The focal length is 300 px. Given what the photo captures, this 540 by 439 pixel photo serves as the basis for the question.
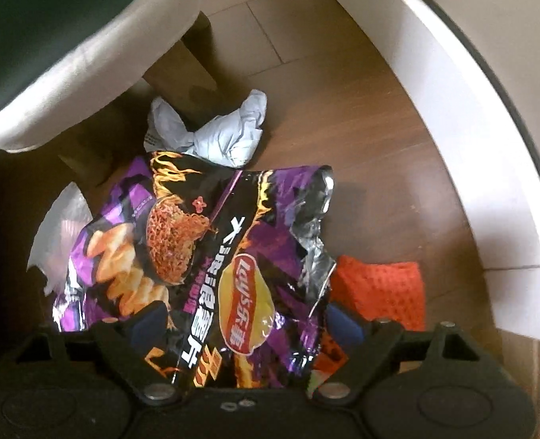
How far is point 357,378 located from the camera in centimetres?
6.0

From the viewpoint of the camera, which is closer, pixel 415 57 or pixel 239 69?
pixel 415 57

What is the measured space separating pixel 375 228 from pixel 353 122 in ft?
0.341

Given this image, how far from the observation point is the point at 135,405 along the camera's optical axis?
0.156 ft

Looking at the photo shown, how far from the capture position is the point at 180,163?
9.22 inches

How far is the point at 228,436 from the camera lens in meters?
0.041

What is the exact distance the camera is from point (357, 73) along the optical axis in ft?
0.912

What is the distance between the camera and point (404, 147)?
0.253 meters

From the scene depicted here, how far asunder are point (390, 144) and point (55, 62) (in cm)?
29.1

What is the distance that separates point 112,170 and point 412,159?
0.323m

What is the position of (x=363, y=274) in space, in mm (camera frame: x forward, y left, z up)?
(201, -67, -38)

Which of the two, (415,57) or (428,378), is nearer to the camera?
(428,378)

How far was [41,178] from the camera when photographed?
333mm

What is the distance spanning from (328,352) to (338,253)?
0.083 meters

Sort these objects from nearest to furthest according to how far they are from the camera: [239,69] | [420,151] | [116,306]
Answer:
[116,306] → [420,151] → [239,69]

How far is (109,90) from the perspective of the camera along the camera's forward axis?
0.185m

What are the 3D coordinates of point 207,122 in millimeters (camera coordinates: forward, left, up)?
(277, 60, 96)

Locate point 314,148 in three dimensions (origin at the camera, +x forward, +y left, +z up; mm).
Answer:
(270, -42, 66)

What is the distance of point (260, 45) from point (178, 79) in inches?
4.92

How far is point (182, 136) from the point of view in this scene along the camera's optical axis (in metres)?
0.267

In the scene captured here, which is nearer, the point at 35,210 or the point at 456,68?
the point at 456,68

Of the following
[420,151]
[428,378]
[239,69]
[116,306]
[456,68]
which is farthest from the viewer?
[239,69]

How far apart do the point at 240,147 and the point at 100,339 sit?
217 mm
